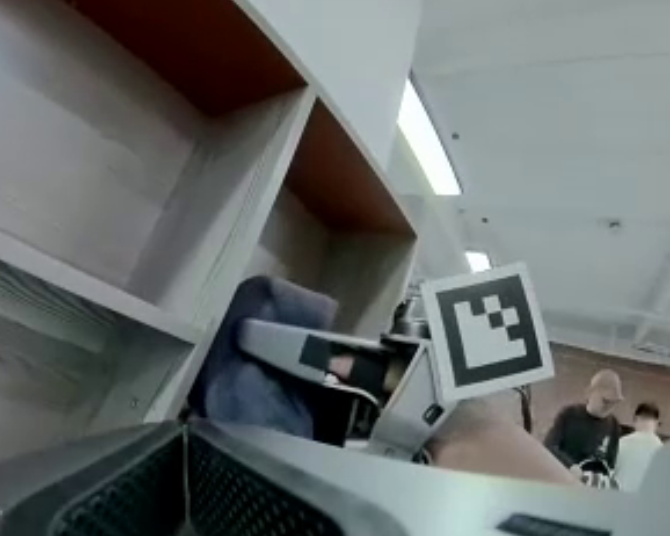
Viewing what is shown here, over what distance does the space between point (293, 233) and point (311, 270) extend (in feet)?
0.225

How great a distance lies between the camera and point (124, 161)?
0.872ft

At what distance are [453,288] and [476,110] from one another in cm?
252.8

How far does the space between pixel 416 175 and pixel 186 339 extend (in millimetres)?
3117

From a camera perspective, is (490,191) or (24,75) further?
(490,191)

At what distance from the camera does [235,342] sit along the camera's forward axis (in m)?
0.235

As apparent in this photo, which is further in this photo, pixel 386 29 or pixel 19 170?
pixel 386 29

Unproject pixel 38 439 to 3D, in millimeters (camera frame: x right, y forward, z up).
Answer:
(-250, 221, -168)

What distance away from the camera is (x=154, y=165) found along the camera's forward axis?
0.292 m

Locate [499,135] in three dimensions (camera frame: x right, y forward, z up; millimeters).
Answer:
(1198, 2491, 884)

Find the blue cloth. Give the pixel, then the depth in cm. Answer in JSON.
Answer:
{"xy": [246, 395], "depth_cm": 21.5}

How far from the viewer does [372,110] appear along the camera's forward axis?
607mm

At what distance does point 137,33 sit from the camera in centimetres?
22.9

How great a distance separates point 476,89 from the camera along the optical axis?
2.164 meters

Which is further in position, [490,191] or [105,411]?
[490,191]

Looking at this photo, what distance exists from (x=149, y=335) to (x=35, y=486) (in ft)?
0.656

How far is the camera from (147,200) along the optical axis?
291 millimetres

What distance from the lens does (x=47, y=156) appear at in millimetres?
207
